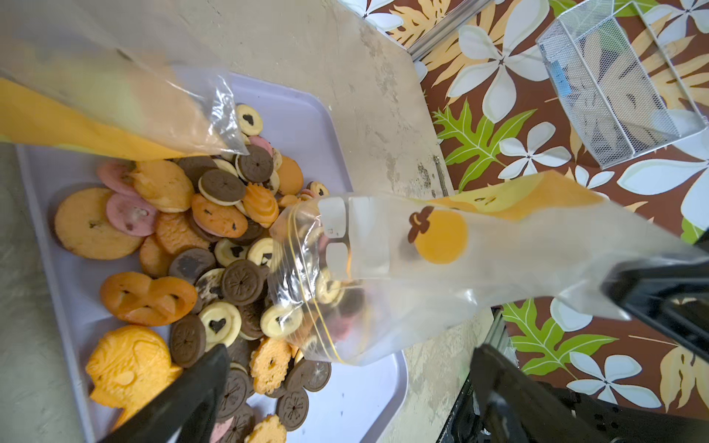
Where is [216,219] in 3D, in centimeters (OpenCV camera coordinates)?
(-9.4, 0.0, 17.1)

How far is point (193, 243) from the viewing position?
0.179 m

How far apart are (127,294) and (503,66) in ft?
2.620

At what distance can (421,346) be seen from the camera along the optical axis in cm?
38.2

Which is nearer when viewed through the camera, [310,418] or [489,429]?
[489,429]

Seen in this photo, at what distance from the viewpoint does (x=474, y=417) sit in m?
0.420

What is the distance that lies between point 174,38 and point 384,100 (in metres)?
0.428

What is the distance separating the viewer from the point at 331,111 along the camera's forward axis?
14.46 inches

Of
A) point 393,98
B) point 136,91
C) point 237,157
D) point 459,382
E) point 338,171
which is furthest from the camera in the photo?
point 393,98

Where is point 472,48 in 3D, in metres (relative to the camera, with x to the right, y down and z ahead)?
(0.318, -0.423, 0.658)

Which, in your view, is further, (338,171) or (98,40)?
(338,171)

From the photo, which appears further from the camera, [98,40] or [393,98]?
[393,98]

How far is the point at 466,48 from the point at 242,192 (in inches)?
28.97

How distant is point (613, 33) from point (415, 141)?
1.380 feet

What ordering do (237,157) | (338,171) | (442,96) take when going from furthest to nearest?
(442,96) > (338,171) > (237,157)

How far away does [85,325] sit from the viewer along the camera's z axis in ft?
0.473

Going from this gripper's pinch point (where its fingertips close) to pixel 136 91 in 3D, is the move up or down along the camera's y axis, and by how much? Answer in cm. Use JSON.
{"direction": "up", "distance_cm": 10.3}

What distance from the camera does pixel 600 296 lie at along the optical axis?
103mm

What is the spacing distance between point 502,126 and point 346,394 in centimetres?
66.7

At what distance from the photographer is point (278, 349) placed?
0.196 m

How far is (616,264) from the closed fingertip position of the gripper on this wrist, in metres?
0.109

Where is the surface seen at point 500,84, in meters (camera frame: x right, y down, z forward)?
(0.372, -0.318, 0.627)

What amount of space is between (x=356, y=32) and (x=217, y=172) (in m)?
0.451

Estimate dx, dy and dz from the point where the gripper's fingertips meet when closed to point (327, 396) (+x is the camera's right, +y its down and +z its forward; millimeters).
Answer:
(-25, 113, 149)

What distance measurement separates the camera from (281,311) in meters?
0.178

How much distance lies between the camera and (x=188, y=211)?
18.0 cm

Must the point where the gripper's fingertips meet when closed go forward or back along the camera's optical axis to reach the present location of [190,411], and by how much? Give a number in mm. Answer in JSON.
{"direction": "back", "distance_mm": 22}
